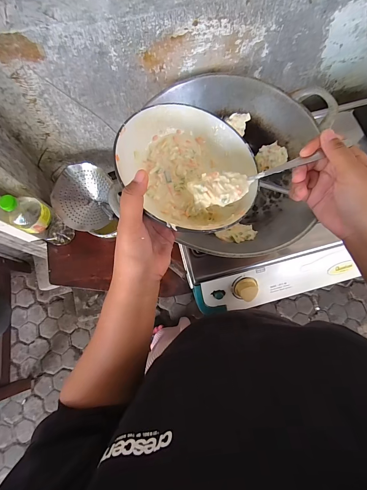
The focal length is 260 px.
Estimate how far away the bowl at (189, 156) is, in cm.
32.9
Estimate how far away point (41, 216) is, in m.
0.617
